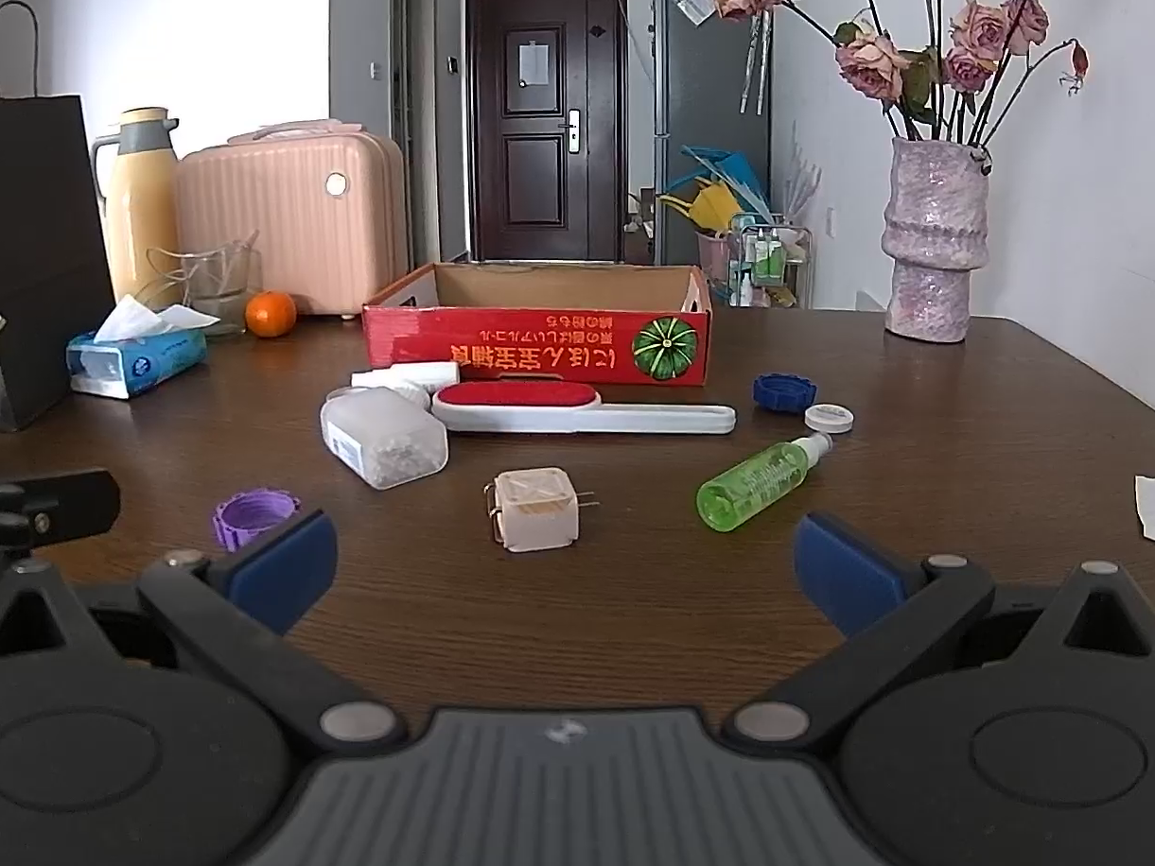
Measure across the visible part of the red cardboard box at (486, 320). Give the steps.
Real size ≈ 32.1 cm
Edges: (363, 318), (709, 326)
Size in pixels = √((709 − 363)² + (326 − 318)²) = 346 px
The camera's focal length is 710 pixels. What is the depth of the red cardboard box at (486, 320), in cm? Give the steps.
Distance = focal length × real size / size in pixels = 710 × 32.1 / 346 = 65.9 cm
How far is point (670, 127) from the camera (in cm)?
321.6
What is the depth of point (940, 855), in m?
0.036
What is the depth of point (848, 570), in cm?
10.8
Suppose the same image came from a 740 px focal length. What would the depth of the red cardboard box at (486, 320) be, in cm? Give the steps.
Distance = focal length × real size / size in pixels = 740 × 32.1 / 346 = 68.7 cm
